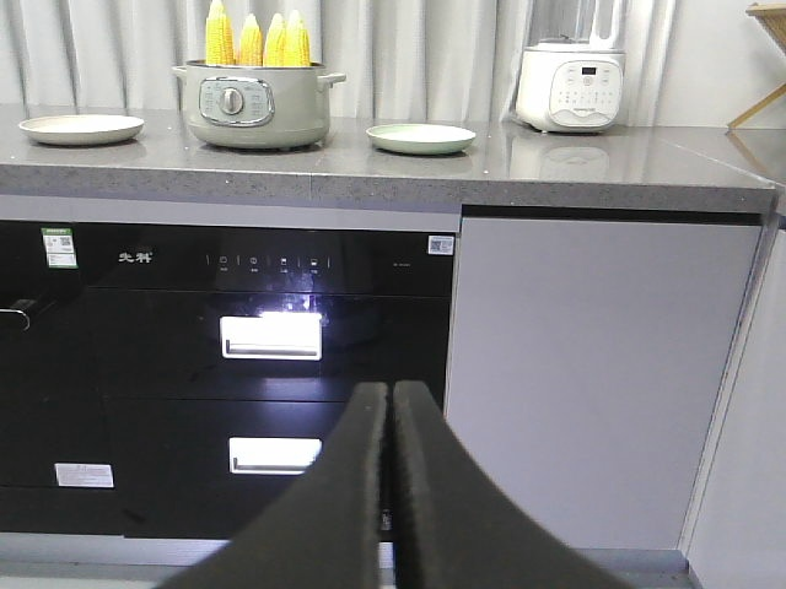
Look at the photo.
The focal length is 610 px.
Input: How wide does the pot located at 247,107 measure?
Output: 12.6 cm
